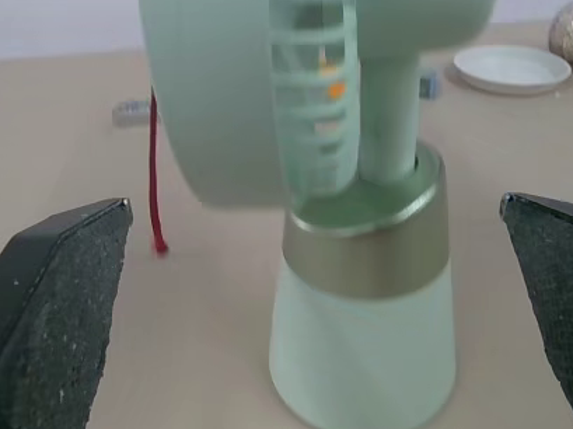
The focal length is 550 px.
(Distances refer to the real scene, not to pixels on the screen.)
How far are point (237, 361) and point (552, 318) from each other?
0.181 meters

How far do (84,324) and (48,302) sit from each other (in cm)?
1.2

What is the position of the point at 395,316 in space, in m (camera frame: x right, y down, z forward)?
(0.039, 0.036, 0.201)

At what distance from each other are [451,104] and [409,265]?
1.050 ft

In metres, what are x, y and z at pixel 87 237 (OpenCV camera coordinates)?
(-0.030, 0.003, 0.082)

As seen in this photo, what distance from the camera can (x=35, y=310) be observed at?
2.59 inches

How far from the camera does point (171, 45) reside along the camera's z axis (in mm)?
98

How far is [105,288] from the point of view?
9.0 cm

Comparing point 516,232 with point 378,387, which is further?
point 378,387

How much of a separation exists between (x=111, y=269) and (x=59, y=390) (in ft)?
0.083

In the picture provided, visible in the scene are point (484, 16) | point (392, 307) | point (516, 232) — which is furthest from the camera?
point (392, 307)

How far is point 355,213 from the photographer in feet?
0.602

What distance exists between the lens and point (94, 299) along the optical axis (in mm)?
84

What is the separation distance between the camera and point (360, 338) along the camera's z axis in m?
0.205

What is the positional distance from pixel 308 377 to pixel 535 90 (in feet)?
1.225

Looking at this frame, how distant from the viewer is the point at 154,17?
96 mm

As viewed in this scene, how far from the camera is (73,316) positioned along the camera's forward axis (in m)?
0.076

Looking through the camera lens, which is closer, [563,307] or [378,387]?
[563,307]

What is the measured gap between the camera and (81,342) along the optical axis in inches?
3.09

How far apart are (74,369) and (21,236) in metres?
0.020

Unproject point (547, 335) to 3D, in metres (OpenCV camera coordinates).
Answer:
(0.043, 0.020, 0.090)

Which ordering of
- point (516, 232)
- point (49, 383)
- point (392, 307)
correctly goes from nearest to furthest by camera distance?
point (49, 383), point (516, 232), point (392, 307)
